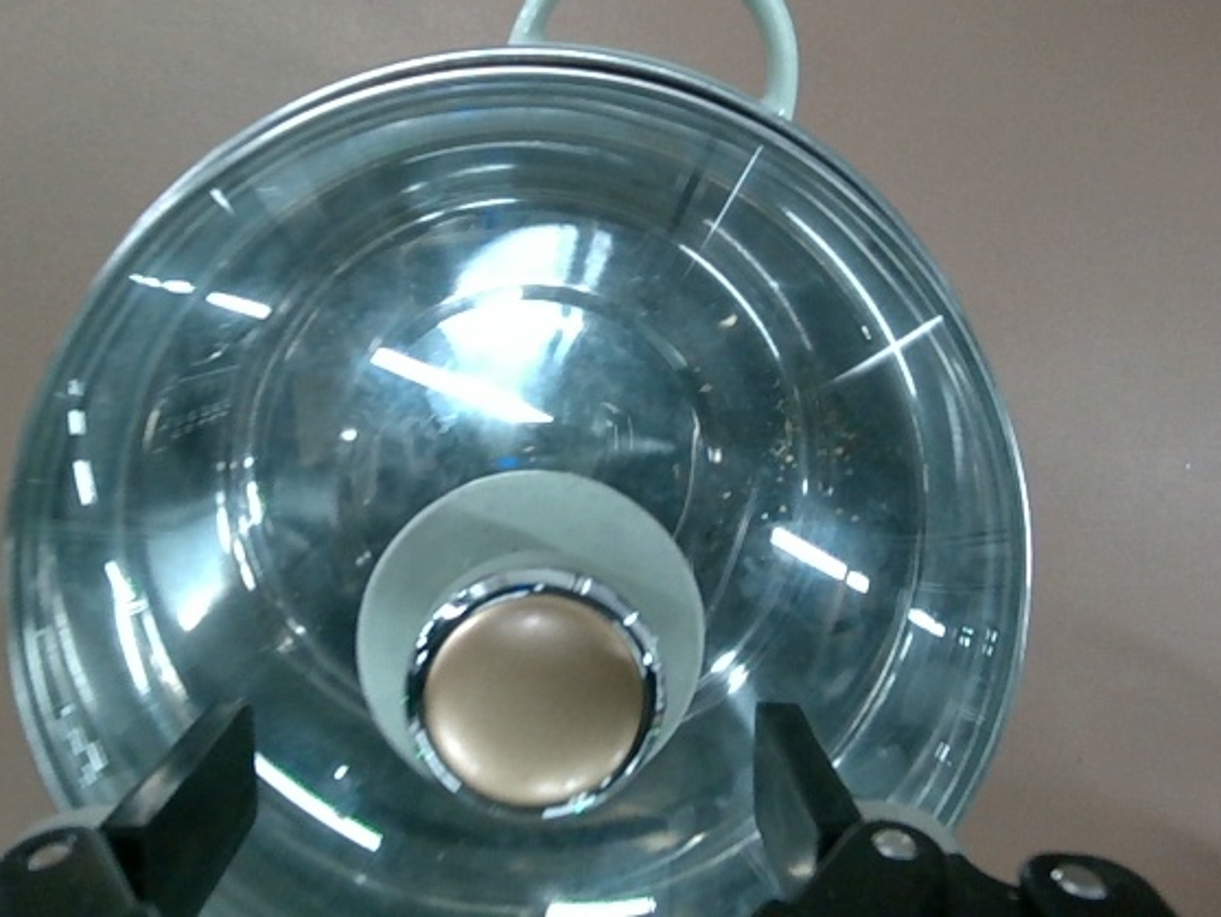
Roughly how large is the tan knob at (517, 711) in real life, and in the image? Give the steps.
Physical size ≈ 3.8 cm
Edge pixels: (445, 764), (627, 634)
Size in pixels = √((627 − 445)² + (764 − 634)²) = 224 px
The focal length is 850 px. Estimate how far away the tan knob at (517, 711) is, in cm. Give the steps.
Distance from the camera = focal length × physical size / size in pixels = 850 × 3.8 / 224 = 14.4 cm
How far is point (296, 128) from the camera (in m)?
0.186
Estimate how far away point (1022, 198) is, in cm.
33.8
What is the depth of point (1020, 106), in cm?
33.4
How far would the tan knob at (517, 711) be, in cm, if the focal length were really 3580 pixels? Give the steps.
Distance from the camera = focal length × physical size / size in pixels = 3580 × 3.8 / 224 = 60.7 cm
